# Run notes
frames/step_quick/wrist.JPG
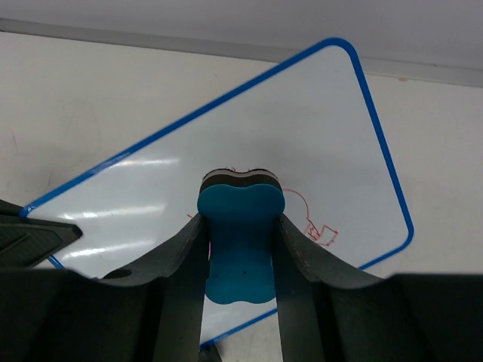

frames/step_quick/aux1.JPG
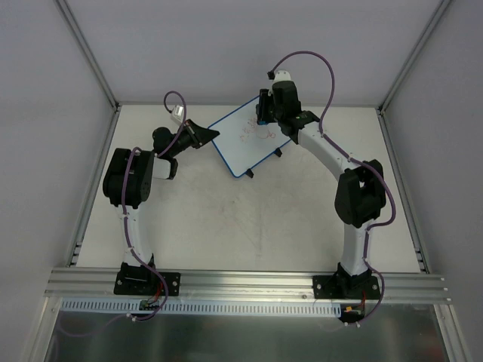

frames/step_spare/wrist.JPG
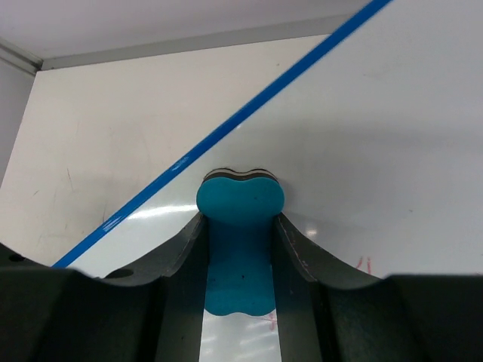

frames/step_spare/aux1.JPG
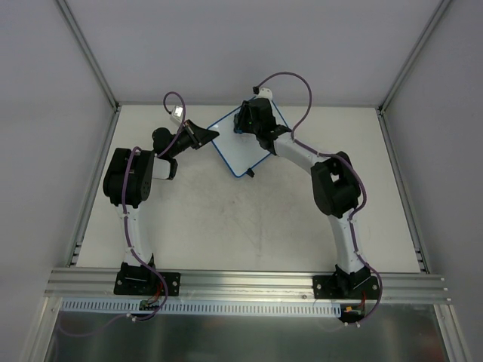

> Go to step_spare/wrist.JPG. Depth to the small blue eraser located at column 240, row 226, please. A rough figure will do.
138mm
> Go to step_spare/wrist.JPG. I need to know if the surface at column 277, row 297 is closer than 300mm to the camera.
yes
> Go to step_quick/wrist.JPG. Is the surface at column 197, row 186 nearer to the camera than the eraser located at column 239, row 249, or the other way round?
the eraser located at column 239, row 249
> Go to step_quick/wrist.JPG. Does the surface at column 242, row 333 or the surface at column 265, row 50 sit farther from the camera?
the surface at column 265, row 50
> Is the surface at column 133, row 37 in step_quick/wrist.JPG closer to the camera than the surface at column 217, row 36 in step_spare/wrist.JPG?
no
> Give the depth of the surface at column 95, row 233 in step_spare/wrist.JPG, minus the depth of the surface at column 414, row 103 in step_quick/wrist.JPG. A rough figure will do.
-179mm
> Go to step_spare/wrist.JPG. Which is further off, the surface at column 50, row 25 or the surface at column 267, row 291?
the surface at column 50, row 25
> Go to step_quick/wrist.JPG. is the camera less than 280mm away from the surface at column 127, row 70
no
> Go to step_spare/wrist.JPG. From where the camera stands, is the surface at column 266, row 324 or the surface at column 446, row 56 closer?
the surface at column 446, row 56
